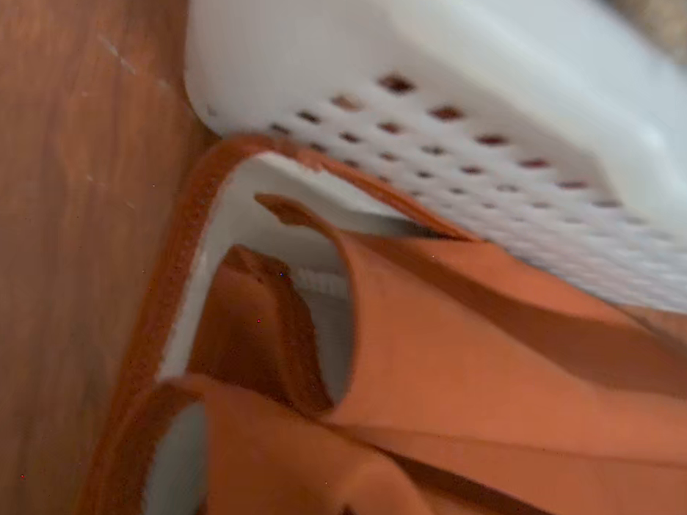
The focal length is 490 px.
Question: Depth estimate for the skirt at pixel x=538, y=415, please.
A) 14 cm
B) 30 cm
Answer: A

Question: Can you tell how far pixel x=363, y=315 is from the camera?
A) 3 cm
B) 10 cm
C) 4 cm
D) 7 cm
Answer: B

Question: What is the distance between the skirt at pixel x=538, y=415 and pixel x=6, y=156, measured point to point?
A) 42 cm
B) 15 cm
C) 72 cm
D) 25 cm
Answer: B

